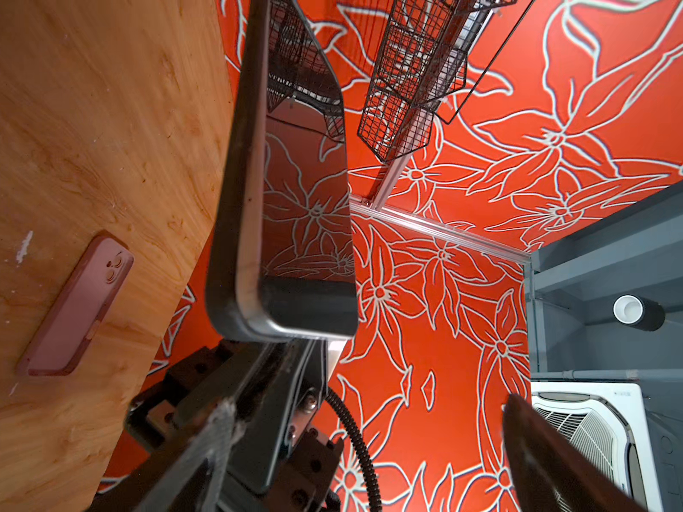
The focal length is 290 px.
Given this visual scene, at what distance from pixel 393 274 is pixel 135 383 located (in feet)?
2.020

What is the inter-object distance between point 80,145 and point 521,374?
3.298ft

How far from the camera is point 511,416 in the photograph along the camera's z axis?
90 mm

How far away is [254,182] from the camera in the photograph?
0.293 feet

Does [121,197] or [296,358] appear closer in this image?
[296,358]

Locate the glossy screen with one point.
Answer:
(305, 212)

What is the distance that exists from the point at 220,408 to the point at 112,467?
0.725 metres

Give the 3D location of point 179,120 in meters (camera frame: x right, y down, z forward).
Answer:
(-0.246, -0.195, 0.454)

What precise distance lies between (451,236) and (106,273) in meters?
0.832

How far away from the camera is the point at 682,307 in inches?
74.80

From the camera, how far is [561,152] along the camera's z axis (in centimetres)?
55.4

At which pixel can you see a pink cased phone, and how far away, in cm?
[79, 305], 35.8 cm

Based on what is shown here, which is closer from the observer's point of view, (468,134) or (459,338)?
(468,134)

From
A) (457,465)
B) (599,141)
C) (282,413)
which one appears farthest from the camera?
(457,465)

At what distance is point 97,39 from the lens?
0.288 m

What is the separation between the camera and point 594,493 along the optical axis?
0.193ft

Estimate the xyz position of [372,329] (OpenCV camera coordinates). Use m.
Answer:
(0.086, 0.181, 0.769)

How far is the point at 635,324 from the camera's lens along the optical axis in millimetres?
1437

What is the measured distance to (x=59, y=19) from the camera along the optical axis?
0.251 meters
